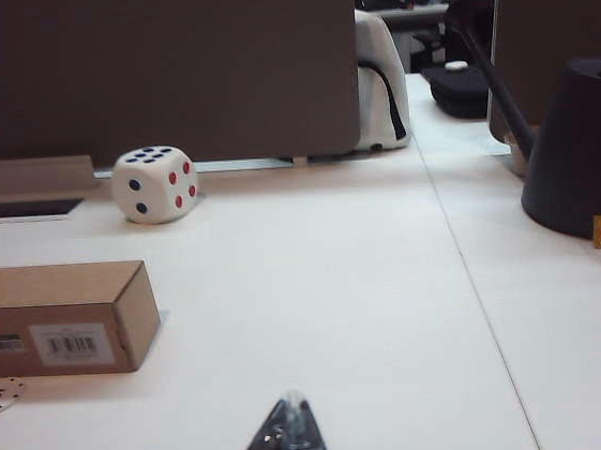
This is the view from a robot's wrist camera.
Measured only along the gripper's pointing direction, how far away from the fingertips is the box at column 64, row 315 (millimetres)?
213 millimetres
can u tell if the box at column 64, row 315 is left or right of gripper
Left
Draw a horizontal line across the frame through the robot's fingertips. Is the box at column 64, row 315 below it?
No
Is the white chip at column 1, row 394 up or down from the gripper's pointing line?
Down
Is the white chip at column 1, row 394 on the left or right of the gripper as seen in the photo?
Left
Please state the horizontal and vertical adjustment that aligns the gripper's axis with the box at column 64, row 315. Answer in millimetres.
206 millimetres left, 183 millimetres down
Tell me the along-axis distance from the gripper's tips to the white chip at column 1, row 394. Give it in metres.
0.184 metres
